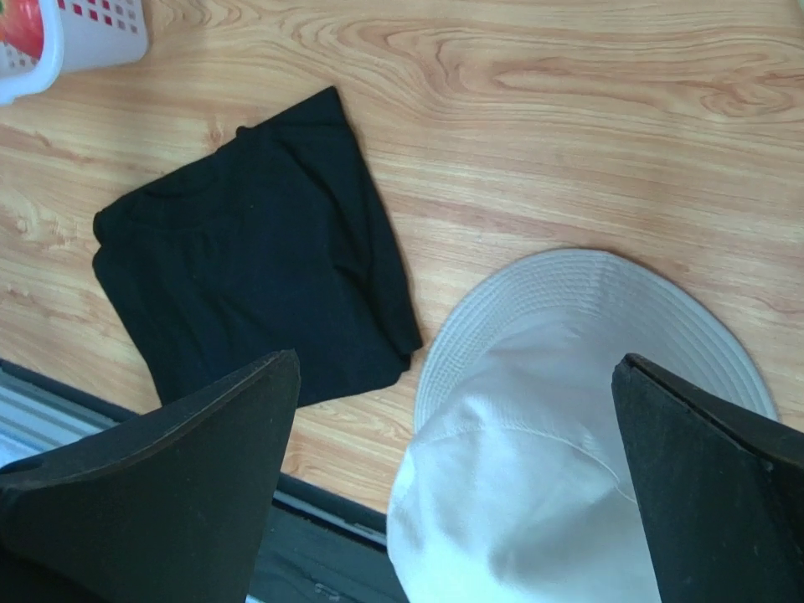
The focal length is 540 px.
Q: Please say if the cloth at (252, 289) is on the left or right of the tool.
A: left
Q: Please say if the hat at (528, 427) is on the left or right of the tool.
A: right
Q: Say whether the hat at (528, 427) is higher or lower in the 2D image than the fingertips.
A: lower
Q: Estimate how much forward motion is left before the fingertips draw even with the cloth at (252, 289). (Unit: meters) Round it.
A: 0.21 m
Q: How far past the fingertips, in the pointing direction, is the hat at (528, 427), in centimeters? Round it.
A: 3 cm
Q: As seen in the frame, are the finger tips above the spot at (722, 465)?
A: yes
